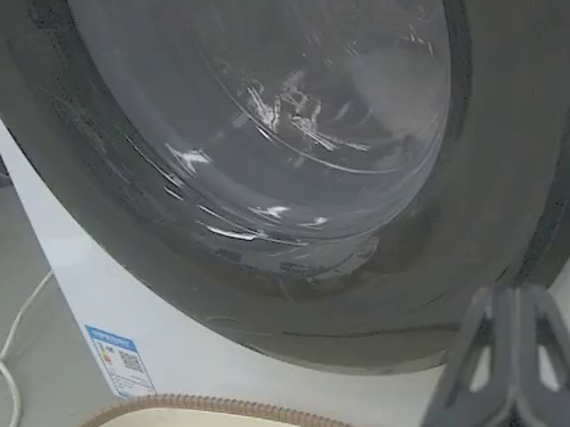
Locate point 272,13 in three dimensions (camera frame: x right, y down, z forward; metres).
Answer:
(-0.006, -0.138, 0.486)

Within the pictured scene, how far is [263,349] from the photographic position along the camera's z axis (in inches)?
21.21

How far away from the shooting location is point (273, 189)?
1.805 ft

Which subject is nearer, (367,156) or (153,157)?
(367,156)

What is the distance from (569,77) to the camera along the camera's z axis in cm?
27.2

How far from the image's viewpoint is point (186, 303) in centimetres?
56.9

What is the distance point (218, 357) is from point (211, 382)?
44 millimetres

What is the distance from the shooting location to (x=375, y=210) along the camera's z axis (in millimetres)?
468

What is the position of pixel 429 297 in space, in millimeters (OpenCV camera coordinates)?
(88, 52, 404)

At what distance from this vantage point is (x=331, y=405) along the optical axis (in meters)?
0.599

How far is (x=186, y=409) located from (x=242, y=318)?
146 millimetres

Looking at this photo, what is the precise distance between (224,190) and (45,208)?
8.38 inches

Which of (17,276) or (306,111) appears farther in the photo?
(17,276)

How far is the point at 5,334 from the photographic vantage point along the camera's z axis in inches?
40.97

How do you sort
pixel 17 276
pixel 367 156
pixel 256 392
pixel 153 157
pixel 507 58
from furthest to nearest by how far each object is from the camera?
pixel 17 276
pixel 256 392
pixel 153 157
pixel 367 156
pixel 507 58

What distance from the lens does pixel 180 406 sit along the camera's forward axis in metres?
0.630

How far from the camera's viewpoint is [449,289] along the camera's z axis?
39.1 cm

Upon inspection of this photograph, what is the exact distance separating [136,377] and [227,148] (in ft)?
1.082

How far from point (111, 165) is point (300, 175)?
0.142 m

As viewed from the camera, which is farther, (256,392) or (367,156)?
(256,392)

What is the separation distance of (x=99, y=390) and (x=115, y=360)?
0.140m

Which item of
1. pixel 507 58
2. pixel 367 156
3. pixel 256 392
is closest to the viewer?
pixel 507 58

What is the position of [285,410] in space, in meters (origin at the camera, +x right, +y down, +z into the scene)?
(-0.001, 0.172, 0.581)
